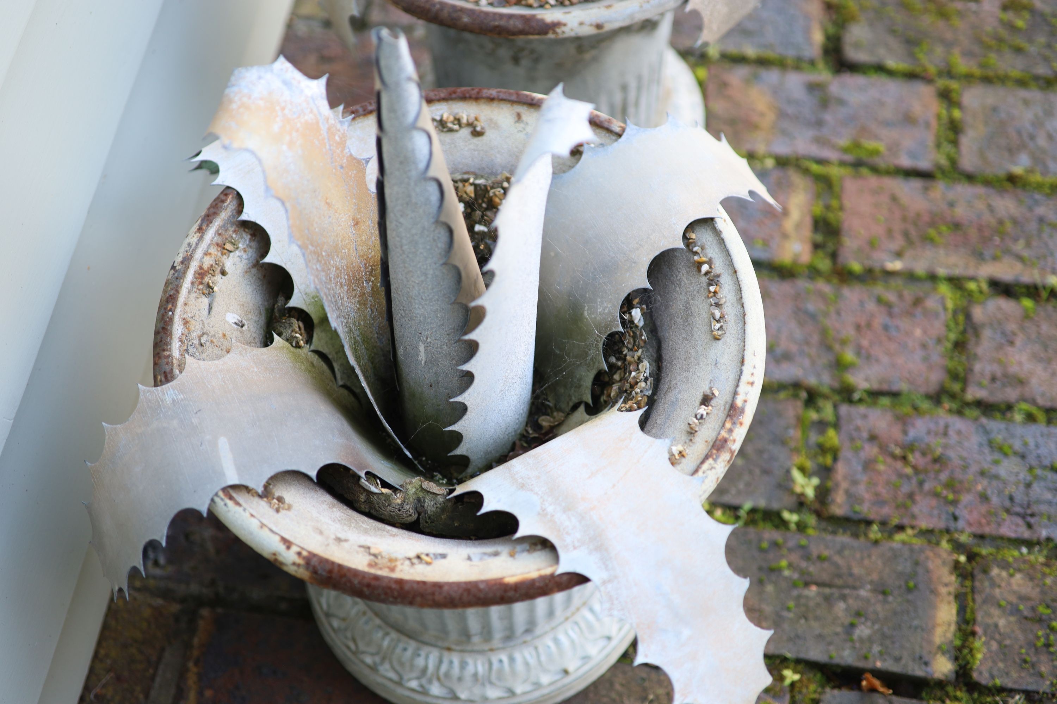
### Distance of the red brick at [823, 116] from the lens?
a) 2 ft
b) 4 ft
b) 4 ft

